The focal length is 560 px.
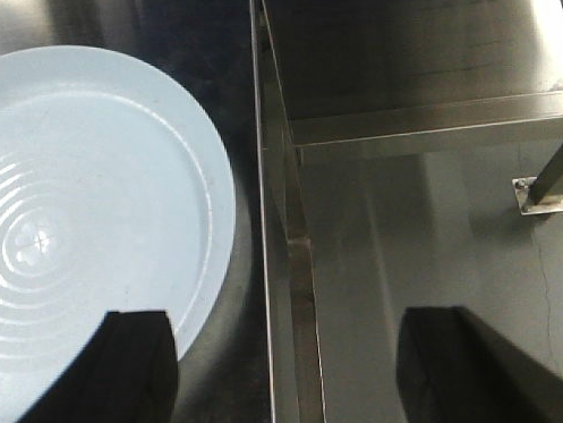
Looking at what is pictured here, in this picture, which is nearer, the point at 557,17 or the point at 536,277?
the point at 557,17

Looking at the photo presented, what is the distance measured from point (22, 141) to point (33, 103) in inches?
0.78

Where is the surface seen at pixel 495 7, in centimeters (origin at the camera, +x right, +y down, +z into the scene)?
(29.5, -28.1, 78.3)

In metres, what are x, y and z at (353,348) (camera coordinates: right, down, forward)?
(0.127, 0.238, 0.998)

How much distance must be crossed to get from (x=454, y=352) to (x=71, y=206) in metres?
0.201

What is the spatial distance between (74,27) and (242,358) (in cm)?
19.7

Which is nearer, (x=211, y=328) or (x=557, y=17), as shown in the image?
(x=211, y=328)

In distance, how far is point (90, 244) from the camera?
24.9 centimetres

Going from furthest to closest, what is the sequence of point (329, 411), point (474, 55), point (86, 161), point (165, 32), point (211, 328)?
point (329, 411) > point (474, 55) > point (165, 32) > point (86, 161) > point (211, 328)

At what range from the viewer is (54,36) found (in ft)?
0.988

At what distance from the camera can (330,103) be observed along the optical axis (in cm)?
74.7

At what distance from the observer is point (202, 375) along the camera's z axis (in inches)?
9.01

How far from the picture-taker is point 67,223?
0.831ft

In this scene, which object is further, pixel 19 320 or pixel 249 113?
pixel 249 113

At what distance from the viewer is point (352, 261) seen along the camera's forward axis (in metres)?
1.062

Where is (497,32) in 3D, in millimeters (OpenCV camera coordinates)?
(291, -241, 766)

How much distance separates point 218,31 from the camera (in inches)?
11.37

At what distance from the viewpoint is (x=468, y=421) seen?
0.276 ft

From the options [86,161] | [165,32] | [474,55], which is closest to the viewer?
[86,161]

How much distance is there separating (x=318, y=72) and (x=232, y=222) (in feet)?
1.913

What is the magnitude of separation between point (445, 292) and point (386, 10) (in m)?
0.500

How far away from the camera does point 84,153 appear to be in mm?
264

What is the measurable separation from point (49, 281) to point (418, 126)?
1.792 feet
